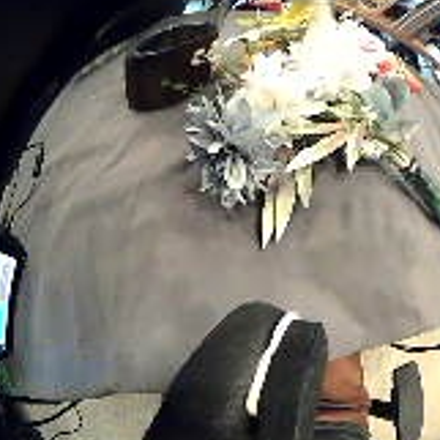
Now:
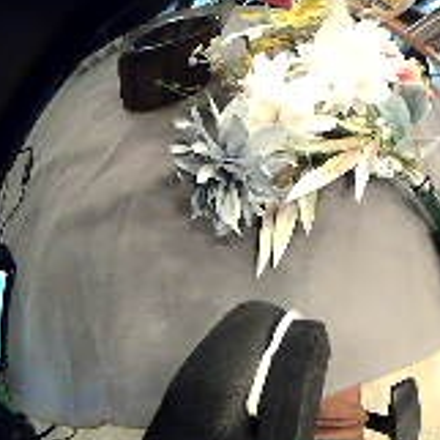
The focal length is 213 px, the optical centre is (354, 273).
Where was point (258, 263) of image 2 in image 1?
[261, 238]
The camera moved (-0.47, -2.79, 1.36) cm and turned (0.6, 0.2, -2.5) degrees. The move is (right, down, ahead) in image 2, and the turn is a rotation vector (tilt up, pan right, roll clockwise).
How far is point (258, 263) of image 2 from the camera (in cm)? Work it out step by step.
Match in image 1: (261, 238)
Lens distortion: too large to triangulate
Depth: about 18.6 cm
